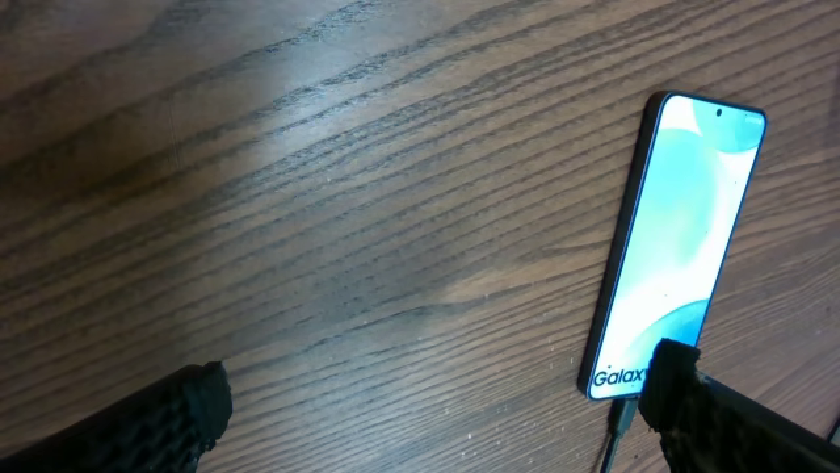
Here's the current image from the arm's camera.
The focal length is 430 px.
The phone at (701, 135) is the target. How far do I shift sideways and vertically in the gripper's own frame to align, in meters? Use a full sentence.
The alignment correction needed for the phone at (701, 135) in the gripper's own frame is 0.13 meters to the right and 0.03 meters up.
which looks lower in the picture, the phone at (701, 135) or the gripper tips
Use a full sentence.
In the picture, the gripper tips appear lower than the phone at (701, 135).
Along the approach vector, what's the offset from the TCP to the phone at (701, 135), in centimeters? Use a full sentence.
Projected onto the approach axis, the distance from the fingertips to the phone at (701, 135) comes to 13 centimeters.
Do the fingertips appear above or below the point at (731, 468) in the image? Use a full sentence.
The fingertips appear above the point at (731, 468) in the image.
